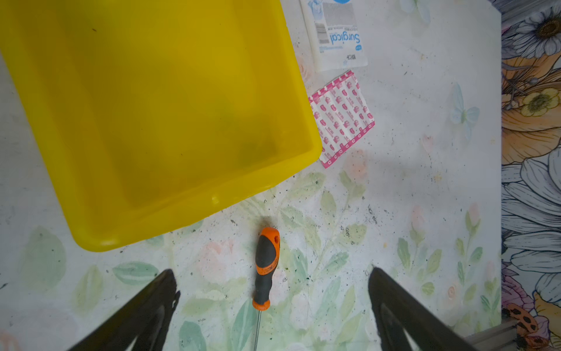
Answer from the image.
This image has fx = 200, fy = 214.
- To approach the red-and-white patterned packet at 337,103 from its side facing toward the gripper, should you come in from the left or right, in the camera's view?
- left
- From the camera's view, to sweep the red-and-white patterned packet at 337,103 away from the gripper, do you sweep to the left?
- no
